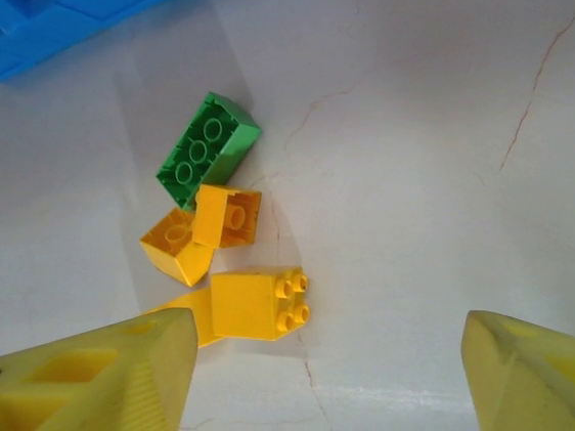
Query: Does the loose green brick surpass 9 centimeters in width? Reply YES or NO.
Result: NO.
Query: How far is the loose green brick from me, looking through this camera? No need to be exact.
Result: 23 centimeters.
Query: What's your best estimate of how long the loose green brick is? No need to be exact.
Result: 7 centimeters.
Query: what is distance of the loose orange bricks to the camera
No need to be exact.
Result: 20 centimeters.
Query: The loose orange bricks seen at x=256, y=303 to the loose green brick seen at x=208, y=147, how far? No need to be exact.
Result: 9 centimeters.
